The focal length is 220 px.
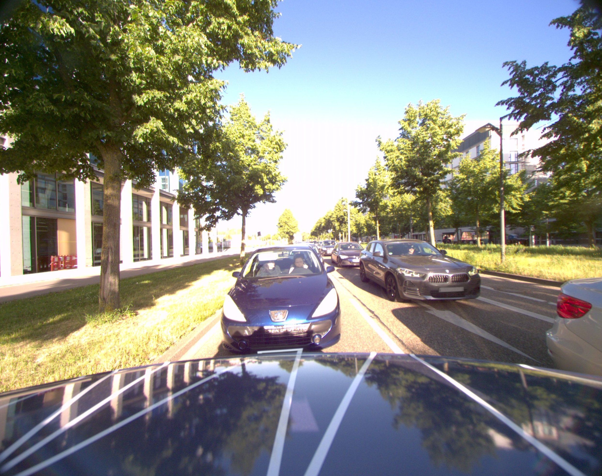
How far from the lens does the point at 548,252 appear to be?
15695mm

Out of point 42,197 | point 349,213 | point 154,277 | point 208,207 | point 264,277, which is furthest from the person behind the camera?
point 349,213

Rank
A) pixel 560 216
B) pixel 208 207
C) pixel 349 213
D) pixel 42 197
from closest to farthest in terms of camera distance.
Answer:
pixel 208 207, pixel 42 197, pixel 560 216, pixel 349 213

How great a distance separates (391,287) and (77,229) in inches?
852

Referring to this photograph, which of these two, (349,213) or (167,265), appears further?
(349,213)

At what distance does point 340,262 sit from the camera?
11832 millimetres

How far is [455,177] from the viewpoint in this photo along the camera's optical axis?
24798mm

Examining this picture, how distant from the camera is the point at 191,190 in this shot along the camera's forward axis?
13.1m

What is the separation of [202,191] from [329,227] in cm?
4499

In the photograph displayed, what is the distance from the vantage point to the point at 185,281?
9.53m

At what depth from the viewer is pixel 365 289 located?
7396 millimetres

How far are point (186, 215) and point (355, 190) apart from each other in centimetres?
2370

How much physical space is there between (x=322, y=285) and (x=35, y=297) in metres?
10.1

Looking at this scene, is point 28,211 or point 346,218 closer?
point 28,211

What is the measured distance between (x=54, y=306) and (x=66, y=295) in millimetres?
2124

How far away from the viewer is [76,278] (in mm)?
11183

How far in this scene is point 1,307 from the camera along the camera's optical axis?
6107 millimetres

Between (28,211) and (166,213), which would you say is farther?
(166,213)

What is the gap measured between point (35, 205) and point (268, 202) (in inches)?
568

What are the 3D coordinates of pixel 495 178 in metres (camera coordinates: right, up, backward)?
(18.90, 5.75, -21.69)

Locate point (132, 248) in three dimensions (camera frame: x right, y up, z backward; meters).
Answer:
(-14.49, -0.88, -18.75)

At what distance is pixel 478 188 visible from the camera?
23048mm

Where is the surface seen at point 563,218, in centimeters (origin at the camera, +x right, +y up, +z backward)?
(3001, 219, -2539)
